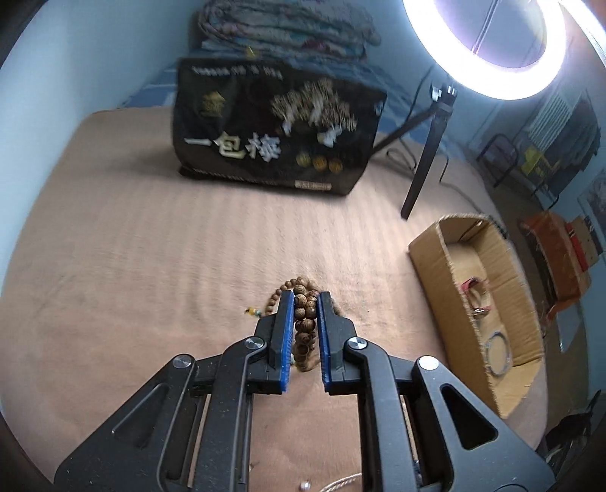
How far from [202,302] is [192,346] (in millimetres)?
42

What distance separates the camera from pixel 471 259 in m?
0.31

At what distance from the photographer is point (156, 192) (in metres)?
0.24

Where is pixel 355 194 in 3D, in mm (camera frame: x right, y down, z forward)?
(74, -63, 324)

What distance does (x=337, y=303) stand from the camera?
0.743 ft

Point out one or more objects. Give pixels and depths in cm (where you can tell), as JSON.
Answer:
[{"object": "metal ring", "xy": [499, 353]}, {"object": "tan blanket", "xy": [151, 265], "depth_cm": 19.6}, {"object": "cardboard box", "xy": [432, 261], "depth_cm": 23.7}, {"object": "wooden bead strand", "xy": [303, 319]}]

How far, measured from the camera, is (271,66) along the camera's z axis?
0.19 metres

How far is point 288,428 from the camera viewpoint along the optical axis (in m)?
0.15

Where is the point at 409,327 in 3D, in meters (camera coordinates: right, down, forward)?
(0.118, 0.099, 0.228)

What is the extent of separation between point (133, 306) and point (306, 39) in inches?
40.12

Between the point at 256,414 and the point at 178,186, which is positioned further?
the point at 178,186

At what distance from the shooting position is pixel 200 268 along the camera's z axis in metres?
0.21

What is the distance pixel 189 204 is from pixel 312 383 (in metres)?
0.23

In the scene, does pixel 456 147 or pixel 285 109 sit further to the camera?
pixel 456 147

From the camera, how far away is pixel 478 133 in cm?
152.7

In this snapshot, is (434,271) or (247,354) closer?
(247,354)

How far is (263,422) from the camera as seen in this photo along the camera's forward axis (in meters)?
0.15

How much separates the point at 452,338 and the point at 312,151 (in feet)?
0.88
